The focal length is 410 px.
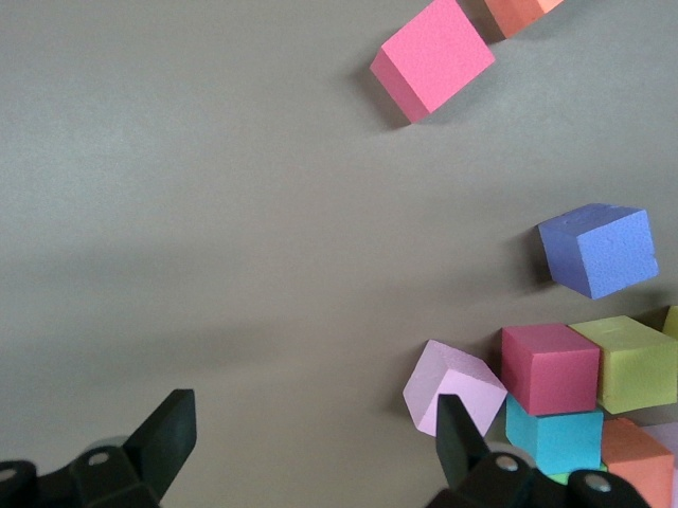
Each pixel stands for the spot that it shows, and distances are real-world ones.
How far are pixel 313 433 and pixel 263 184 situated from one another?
0.251 meters

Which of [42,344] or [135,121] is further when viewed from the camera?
[42,344]

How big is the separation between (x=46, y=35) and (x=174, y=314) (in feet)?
0.817

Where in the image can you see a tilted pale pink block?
[457, 386]

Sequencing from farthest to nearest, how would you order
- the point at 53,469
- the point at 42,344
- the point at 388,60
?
the point at 53,469 → the point at 42,344 → the point at 388,60

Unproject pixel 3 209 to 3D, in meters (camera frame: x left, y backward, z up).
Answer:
(0.290, -0.349, 0.042)

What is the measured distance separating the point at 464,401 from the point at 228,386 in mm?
220

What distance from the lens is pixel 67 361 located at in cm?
38.1

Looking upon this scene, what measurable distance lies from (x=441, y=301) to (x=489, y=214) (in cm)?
9.3

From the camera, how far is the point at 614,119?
1.207ft

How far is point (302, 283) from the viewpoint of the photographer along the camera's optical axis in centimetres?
38.0

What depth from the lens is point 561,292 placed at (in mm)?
401

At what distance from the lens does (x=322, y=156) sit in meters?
0.358

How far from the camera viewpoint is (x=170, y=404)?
0.136m

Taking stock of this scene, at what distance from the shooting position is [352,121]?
1.159 ft

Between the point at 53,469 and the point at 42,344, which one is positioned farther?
the point at 53,469

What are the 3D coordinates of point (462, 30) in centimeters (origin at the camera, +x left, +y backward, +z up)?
(-8.5, -28.8, 16.2)

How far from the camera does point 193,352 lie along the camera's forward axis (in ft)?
1.271
